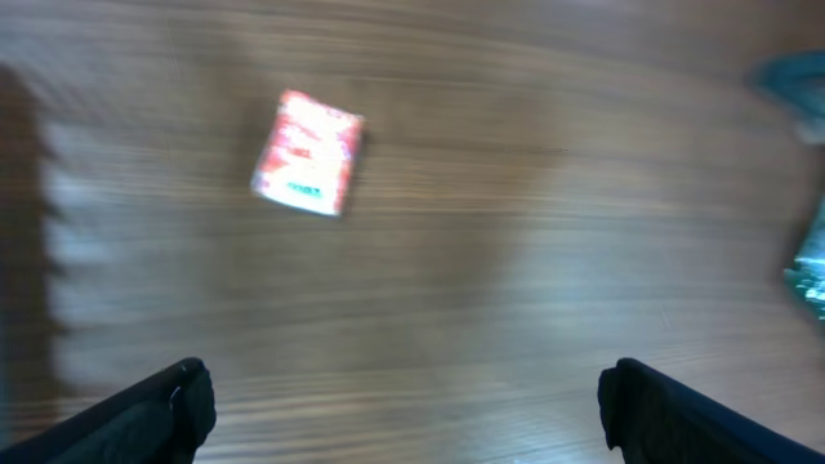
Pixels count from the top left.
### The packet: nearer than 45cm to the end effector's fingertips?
Yes.

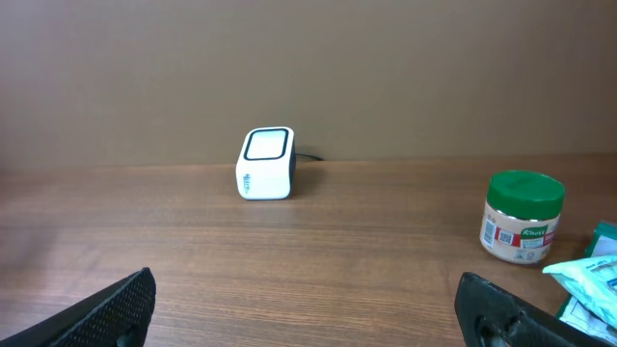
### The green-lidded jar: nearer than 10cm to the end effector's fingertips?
No.

